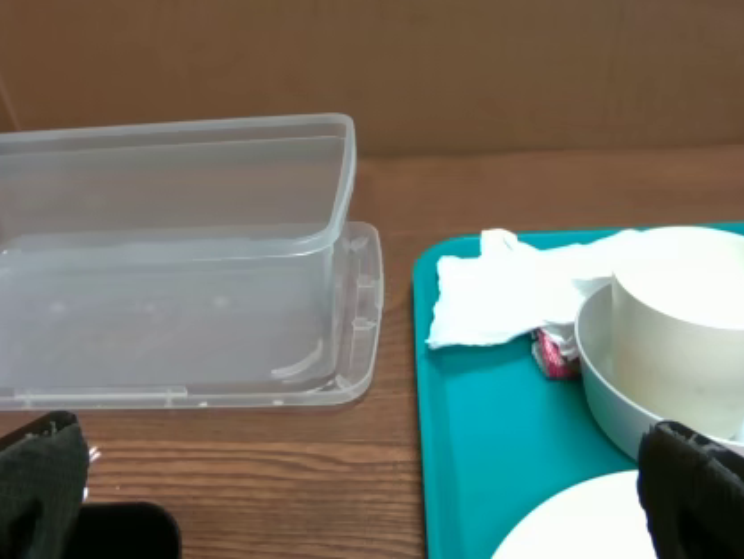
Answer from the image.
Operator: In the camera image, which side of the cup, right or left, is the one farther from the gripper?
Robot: right
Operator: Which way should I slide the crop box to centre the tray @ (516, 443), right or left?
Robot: right
